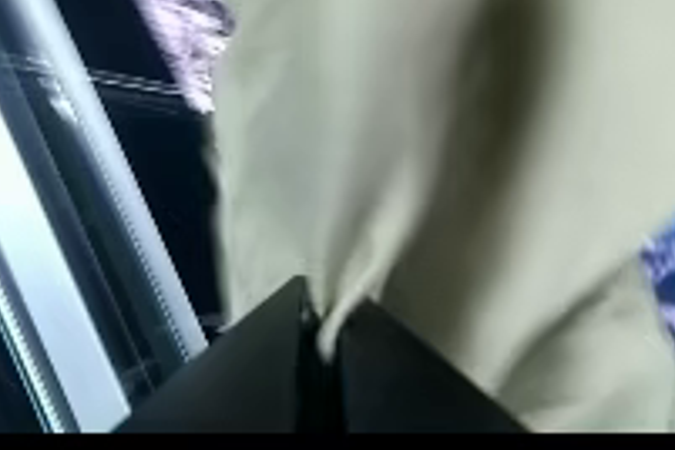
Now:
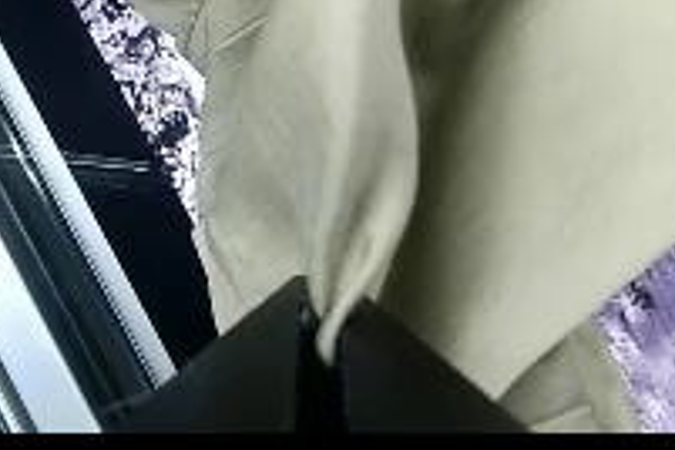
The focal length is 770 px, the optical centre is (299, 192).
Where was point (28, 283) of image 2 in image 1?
[45, 209]
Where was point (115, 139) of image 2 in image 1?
[143, 61]
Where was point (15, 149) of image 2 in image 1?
[37, 65]
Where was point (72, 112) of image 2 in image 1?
[98, 29]
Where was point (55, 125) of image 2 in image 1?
[80, 42]
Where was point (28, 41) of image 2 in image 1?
out of view
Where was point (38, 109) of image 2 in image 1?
[63, 23]
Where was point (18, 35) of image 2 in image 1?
out of view
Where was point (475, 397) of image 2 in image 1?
on the gripper
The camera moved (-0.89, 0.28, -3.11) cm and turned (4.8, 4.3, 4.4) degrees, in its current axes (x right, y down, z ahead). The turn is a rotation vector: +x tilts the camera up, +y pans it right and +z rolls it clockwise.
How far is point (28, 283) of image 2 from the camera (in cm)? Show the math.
In image 1: (45, 209)
Lens distortion: small
Without the rotation = (45, 209) rotated by (-4.8, -4.3, -4.4) degrees = (-18, 298)
Parallax in x = -18 - 28 = -46 px
Pixels from centre = -18 - 299 = -317 px
Depth = (focal length * move right - pixels from centre * move ahead) / parallax = (770 * (-0.89) - (-317) * (-3.11)) / (-46) = (-685.3 - 985.87) / (-46) = -1671.17 / (-46) = 36.3 cm
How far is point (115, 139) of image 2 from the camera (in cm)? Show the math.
In image 1: (143, 61)
Lens distortion: small
Without the rotation = (143, 61) rotated by (-4.8, -4.3, -4.4) degrees = (76, 139)
Parallax in x = 76 - 115 = -39 px
Pixels from centre = 76 - 299 = -223 px
Depth = (focal length * move right - pixels from centre * move ahead) / parallax = (770 * (-0.89) - (-223) * (-3.11)) / (-39) = (-685.3 - 693.53) / (-39) = -1378.83 / (-39) = 35.4 cm
